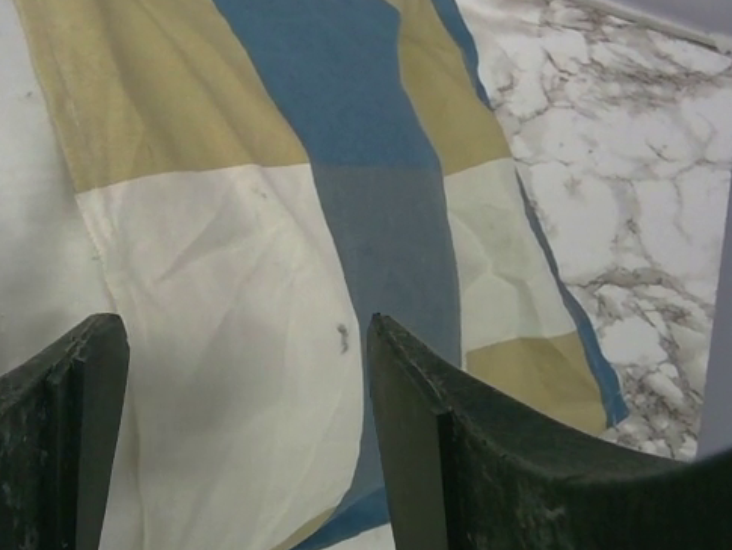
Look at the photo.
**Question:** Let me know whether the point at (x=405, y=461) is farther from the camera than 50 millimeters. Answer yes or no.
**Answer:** yes

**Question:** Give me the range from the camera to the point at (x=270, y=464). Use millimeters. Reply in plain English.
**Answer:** That's 216 millimeters.

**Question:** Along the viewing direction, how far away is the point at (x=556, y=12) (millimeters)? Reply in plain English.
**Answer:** The point at (x=556, y=12) sits about 571 millimeters away.

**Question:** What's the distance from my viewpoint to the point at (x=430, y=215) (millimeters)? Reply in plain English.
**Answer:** 336 millimeters from the camera.

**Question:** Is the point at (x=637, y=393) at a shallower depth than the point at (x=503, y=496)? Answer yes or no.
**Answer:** no

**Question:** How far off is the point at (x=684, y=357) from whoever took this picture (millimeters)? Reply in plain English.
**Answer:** That's 570 millimeters.

